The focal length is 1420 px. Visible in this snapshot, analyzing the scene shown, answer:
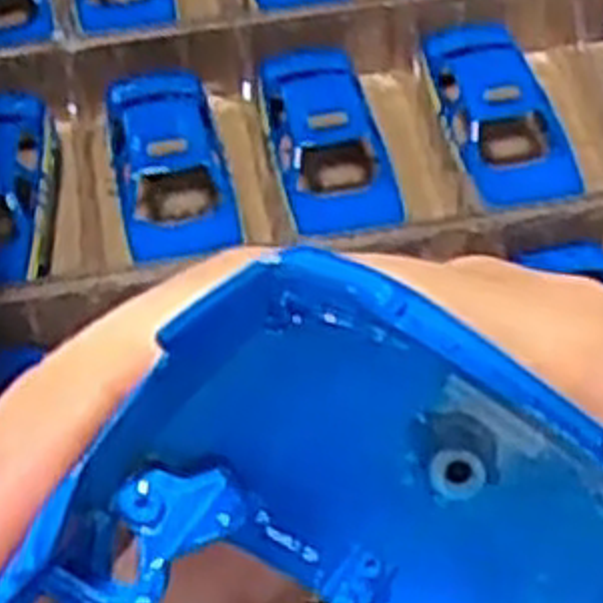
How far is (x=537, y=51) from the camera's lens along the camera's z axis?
2.278 ft

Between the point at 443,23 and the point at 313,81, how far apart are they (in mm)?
78

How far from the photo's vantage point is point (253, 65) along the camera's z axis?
2.152ft

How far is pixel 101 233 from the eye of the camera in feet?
1.976

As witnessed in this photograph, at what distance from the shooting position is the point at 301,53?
0.659 metres

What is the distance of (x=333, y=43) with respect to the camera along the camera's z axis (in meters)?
0.665

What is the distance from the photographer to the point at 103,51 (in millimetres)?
649

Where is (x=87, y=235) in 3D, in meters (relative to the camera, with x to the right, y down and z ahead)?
(-0.090, -0.028, 0.600)

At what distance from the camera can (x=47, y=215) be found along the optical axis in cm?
61.3

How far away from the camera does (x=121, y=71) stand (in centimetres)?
65.9

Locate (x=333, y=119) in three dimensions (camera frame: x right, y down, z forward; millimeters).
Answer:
(14, -82, 636)

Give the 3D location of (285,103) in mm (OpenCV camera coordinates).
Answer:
(-7, -91, 647)

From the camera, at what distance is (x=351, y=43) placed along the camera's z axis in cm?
67.9
